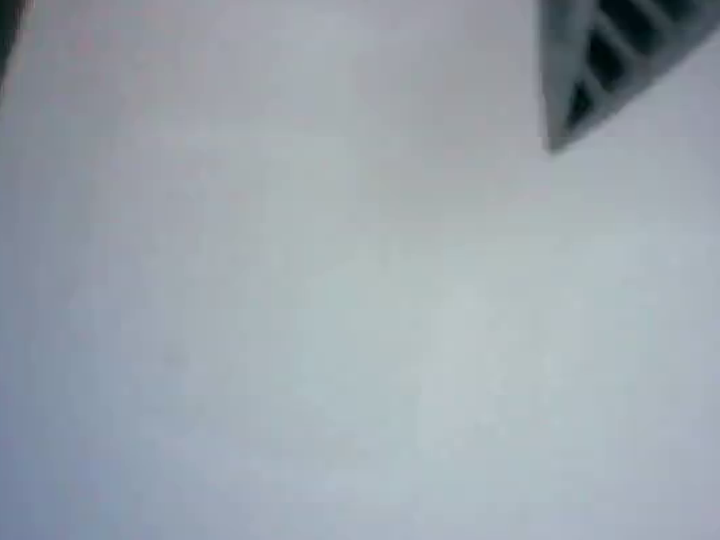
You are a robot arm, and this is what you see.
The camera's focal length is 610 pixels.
(1) the spot at pixel <614, 235> further than 0.1 meters from cam
a) Yes
b) No
Solution: a)
(2) From the camera, how far is the spot at pixel <324, 109>?
a) 0.06 meters
b) 0.19 meters
c) 0.11 meters
d) 0.04 meters
Solution: b)
(3) Is the spot at pixel <30, 304> in excess of 0.09 meters from the lens?
a) No
b) Yes
Solution: b)
